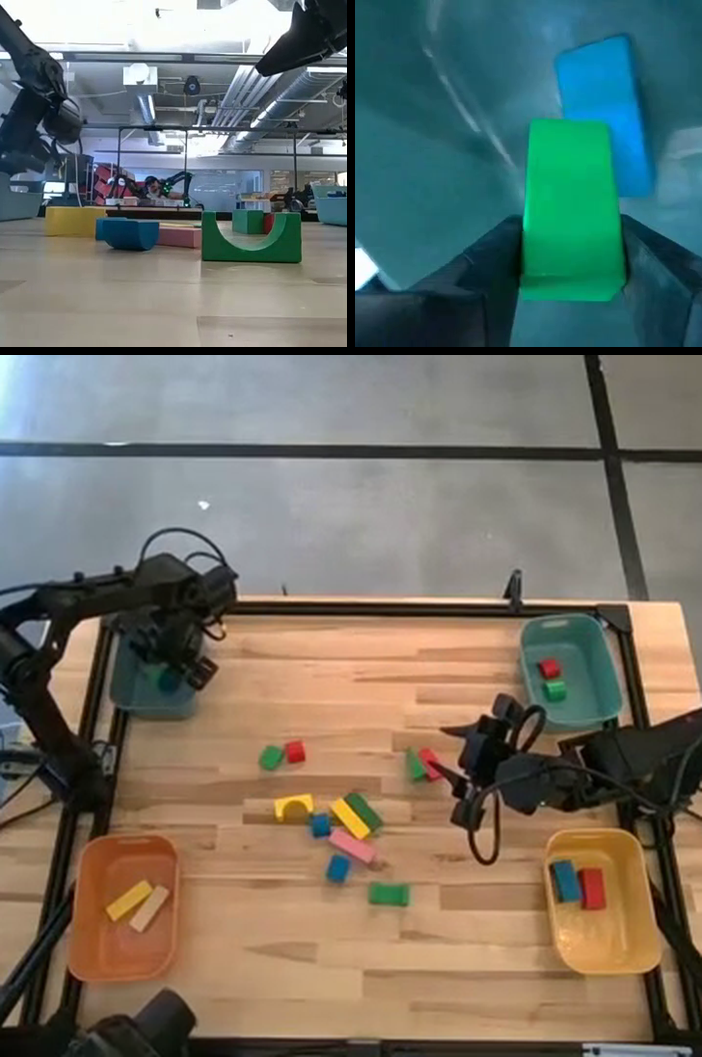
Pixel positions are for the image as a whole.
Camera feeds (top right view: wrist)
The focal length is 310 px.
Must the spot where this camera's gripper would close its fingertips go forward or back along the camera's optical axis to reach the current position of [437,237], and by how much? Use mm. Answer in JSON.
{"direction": "forward", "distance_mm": 25}

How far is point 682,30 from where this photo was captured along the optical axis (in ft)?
0.355

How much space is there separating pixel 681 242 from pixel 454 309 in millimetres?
140

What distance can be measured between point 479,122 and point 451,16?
1.93 inches

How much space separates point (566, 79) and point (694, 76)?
0.157 ft

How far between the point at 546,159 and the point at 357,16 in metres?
0.084

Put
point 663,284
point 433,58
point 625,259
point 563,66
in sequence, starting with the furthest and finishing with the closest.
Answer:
point 433,58, point 563,66, point 625,259, point 663,284

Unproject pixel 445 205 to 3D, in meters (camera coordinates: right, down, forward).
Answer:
(-0.036, 0.014, 0.140)

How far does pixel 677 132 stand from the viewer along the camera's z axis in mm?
127

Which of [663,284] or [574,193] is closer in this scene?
[663,284]

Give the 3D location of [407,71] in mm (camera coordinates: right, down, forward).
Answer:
(-51, -43, 134)

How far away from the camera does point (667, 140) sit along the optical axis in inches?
5.11

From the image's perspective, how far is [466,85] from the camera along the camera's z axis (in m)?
0.150

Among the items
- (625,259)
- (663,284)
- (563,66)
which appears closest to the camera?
(663,284)

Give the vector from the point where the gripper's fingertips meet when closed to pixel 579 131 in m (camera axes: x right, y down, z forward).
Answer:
(0.003, -0.035, 0.003)

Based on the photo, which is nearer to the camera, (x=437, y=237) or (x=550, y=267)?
(x=550, y=267)

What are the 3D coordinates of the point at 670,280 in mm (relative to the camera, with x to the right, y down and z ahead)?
(31, 23, 66)

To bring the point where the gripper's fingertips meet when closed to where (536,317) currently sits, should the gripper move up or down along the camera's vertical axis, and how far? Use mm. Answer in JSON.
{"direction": "down", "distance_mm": 48}

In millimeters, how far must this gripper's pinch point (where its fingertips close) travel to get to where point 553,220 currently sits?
18

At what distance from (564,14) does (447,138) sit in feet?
0.241

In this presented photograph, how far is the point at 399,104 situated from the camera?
0.428 feet

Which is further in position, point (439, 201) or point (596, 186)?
point (439, 201)

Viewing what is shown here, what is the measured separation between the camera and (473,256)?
0.073m

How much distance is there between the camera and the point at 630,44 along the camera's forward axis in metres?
0.112

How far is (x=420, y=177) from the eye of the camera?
0.134m

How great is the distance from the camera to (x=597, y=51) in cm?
11.4

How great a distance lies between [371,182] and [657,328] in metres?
0.106
